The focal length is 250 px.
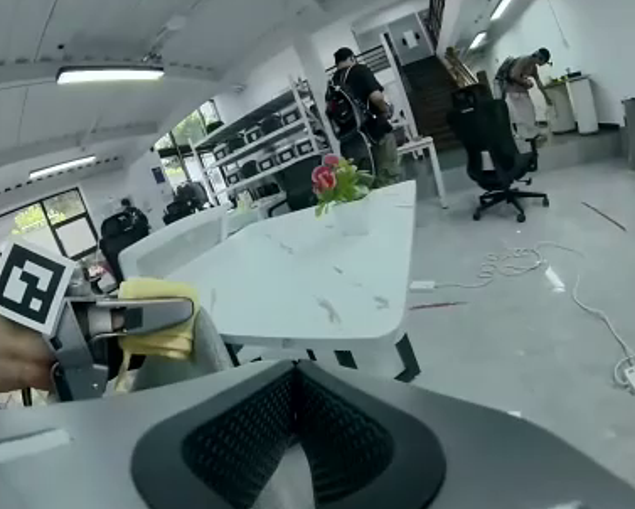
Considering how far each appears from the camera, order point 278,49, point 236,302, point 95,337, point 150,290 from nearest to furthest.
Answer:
point 95,337
point 150,290
point 236,302
point 278,49

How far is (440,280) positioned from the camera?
4.915 feet

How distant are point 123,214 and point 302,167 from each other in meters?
1.716

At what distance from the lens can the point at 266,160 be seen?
133.49 inches

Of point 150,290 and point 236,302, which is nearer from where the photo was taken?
point 150,290

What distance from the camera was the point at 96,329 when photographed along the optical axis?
171 mm

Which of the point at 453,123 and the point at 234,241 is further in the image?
the point at 453,123

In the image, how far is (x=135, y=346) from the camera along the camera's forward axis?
0.213m

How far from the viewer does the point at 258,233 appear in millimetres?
855

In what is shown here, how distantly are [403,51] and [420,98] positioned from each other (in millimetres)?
3958

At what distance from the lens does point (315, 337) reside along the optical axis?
24.1 cm

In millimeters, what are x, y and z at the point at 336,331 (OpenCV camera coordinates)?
(18, 74, 240)

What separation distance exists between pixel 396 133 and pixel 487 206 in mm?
1209

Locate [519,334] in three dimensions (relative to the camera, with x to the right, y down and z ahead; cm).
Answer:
(86.8, 35.2, 92.8)

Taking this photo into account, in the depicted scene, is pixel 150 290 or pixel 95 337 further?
pixel 150 290

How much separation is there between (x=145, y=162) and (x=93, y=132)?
1.795 meters

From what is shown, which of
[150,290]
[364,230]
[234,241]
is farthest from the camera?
[234,241]

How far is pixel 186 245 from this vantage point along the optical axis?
75.7 cm

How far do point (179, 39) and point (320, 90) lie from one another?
188.3 cm

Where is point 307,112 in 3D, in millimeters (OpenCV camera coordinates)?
(-105, -1711, 2788)

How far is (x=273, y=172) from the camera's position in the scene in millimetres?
3359

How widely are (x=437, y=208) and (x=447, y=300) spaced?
5.417ft

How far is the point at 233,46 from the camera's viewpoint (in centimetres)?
276.4
